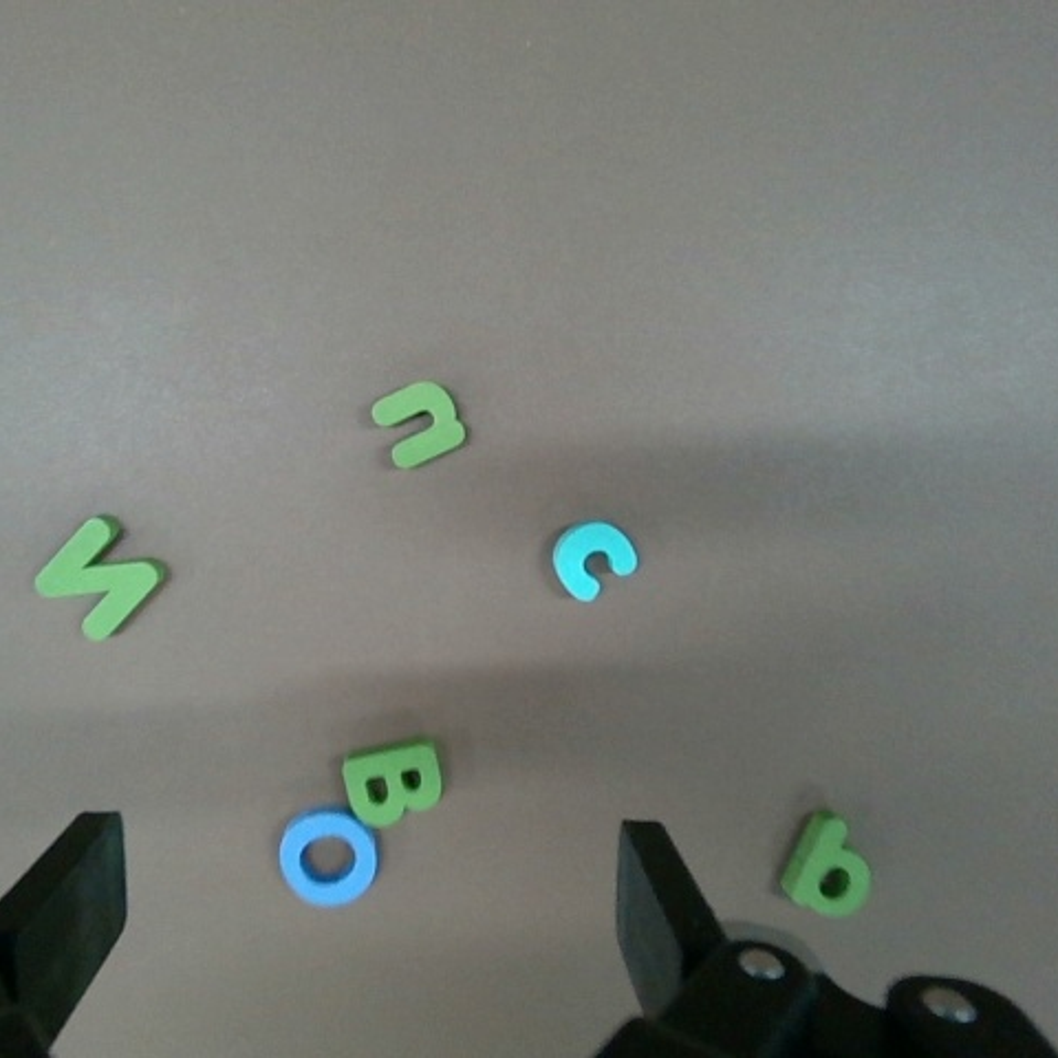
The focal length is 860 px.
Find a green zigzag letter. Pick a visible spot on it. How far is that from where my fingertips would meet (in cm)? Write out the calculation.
Where the fingertips would meet: at (372, 861), depth ≈ 16.4 cm
Green zigzag letter: at (73, 574), depth ≈ 27.1 cm
Ahead = object depth − fingertip depth = 27.1 − 16.4 = 10.7 cm
Right of the fingertips ≈ -10.2 cm
Down from the fingertips ≈ -5.1 cm
Distance = √(ahead² + right² + down²) = √(10.7² + (-10.2)² + (-5.1)²) = 15.6 cm
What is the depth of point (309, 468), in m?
0.28
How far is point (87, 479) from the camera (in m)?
0.27
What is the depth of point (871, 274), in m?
0.27
